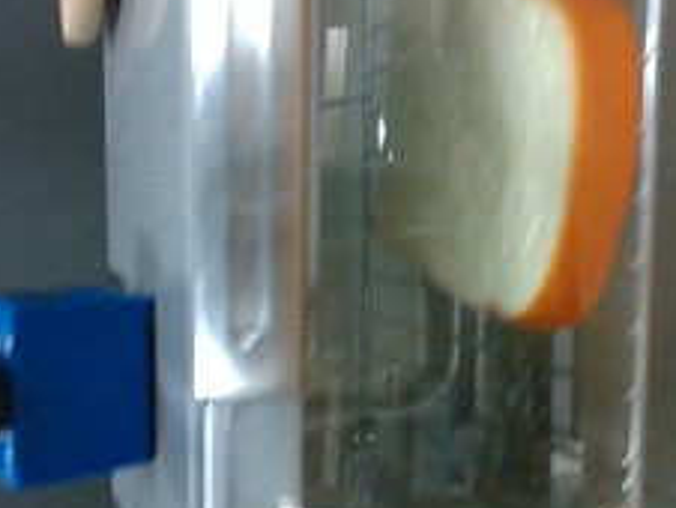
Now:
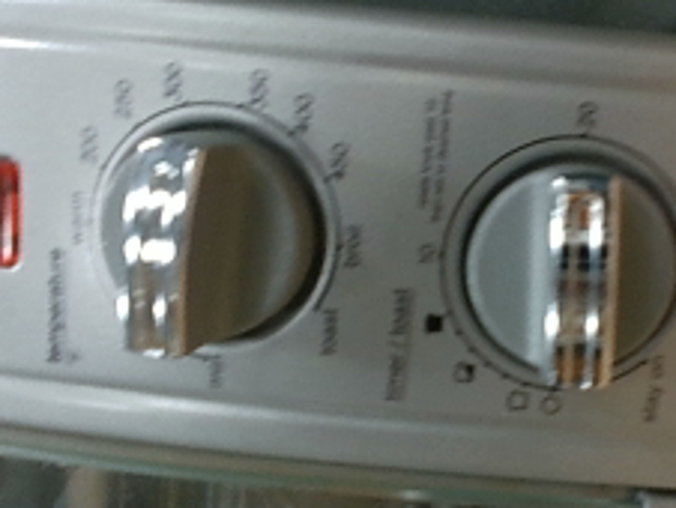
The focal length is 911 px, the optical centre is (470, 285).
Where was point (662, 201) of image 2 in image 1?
out of view
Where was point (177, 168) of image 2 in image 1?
out of view
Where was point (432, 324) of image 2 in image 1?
out of view
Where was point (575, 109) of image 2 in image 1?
out of view
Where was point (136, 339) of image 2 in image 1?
out of view
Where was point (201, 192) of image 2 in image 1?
out of view
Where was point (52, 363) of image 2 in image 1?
out of view
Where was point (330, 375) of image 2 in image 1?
out of view
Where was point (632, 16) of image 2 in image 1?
out of view
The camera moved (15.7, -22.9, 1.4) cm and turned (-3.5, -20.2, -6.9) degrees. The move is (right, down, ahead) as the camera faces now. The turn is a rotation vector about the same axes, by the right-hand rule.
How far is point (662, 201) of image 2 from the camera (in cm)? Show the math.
Match in image 1: out of view, so can't triangulate
Depth ~ 15.5 cm
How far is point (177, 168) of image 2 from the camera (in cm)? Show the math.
Match in image 1: out of view, so can't triangulate
Depth ~ 13.5 cm
